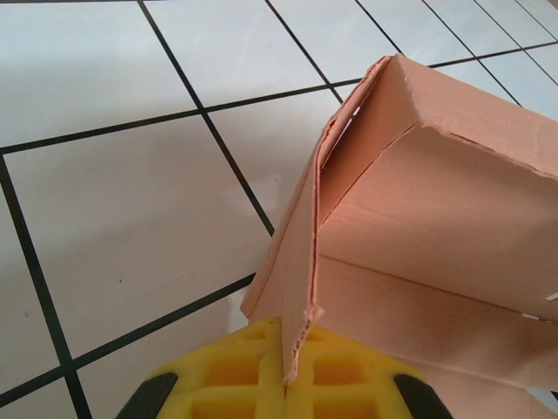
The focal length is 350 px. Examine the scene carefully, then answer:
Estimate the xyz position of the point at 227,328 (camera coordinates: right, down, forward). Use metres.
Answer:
(-0.021, 0.050, 0.147)

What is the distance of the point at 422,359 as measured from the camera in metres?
0.167

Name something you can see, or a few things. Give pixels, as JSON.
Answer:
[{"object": "paper box", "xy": [436, 201]}]

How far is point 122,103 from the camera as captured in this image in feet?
0.605

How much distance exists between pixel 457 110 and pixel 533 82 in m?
0.372

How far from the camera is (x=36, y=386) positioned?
0.118m

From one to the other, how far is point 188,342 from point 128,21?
0.197 metres

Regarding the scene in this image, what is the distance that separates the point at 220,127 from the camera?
198 millimetres

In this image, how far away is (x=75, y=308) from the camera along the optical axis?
0.133 m

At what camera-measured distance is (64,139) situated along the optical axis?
0.164 meters

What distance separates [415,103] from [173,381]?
3.03 inches

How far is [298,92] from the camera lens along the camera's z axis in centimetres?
23.4

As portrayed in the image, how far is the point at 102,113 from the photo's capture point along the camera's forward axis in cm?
17.8

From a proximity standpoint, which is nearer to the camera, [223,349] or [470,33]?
[223,349]

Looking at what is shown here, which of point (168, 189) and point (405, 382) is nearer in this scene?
point (405, 382)

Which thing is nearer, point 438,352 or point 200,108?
point 438,352

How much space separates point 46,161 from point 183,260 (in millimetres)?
78

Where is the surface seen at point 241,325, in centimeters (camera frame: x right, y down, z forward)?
(-1.6, 4.9, 15.0)
